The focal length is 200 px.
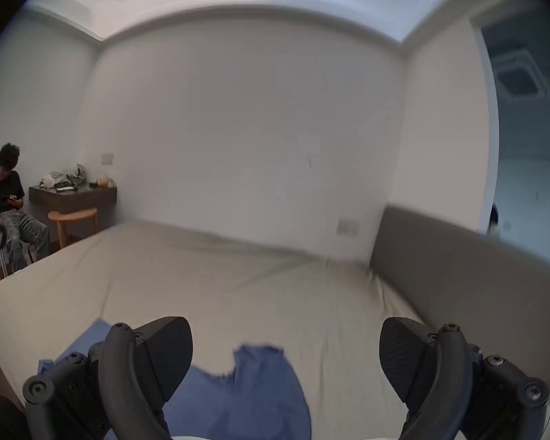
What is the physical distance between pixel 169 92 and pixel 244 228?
1.292 m

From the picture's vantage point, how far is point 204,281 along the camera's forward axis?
32.49 inches

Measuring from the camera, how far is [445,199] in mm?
769

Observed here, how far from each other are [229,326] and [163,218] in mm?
1185

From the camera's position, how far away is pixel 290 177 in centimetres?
134.5

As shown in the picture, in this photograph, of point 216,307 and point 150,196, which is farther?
point 150,196

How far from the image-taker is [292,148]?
4.282 feet

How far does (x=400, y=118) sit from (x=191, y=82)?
166.9 centimetres

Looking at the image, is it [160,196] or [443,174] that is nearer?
[443,174]

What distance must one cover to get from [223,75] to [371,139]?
1.216 metres

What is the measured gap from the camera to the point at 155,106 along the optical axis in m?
1.244

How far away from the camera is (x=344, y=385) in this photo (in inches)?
15.64

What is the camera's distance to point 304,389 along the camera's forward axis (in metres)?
0.385

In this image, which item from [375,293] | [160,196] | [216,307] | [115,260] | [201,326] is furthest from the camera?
[160,196]

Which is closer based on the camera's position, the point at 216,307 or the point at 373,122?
the point at 216,307

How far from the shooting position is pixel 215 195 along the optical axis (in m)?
1.382

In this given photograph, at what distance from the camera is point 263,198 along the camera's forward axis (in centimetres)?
137.8

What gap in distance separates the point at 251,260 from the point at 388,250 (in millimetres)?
919

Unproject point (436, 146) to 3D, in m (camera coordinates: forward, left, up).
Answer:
(0.851, -0.964, 0.467)

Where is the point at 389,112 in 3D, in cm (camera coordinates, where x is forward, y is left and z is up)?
(121.3, -87.7, 86.4)

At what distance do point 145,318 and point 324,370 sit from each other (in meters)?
0.604

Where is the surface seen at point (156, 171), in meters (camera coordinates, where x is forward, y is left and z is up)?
(1.354, 0.944, 0.394)

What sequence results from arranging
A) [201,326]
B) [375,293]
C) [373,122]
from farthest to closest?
[373,122]
[375,293]
[201,326]
